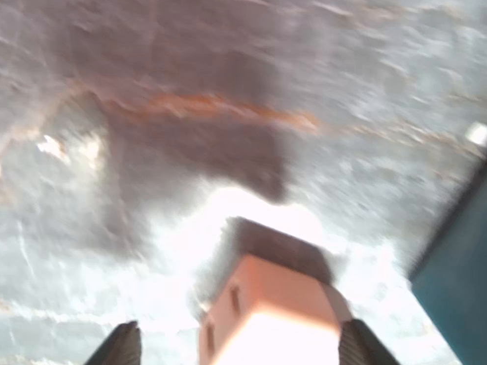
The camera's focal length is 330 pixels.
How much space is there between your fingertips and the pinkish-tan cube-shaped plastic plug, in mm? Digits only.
12
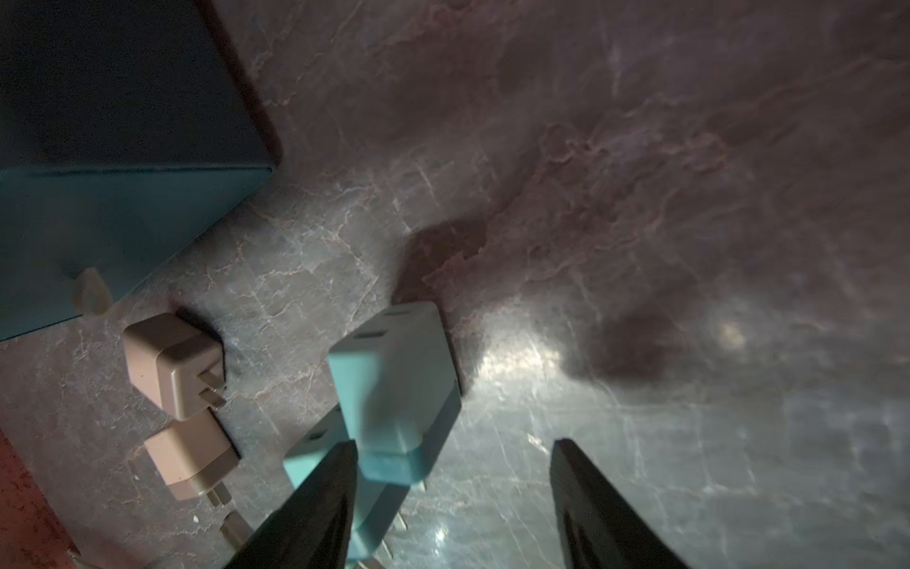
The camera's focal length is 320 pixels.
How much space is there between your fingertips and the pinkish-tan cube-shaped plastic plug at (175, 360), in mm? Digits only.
161
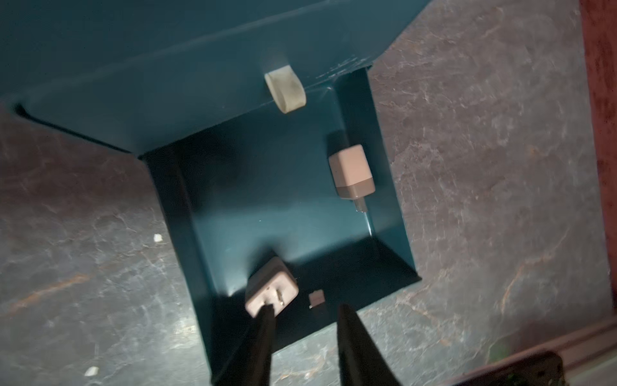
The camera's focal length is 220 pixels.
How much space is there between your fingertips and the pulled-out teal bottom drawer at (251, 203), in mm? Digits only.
143
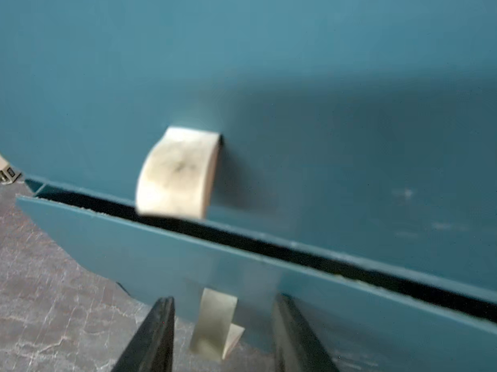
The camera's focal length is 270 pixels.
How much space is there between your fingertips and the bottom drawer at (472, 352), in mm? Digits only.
75
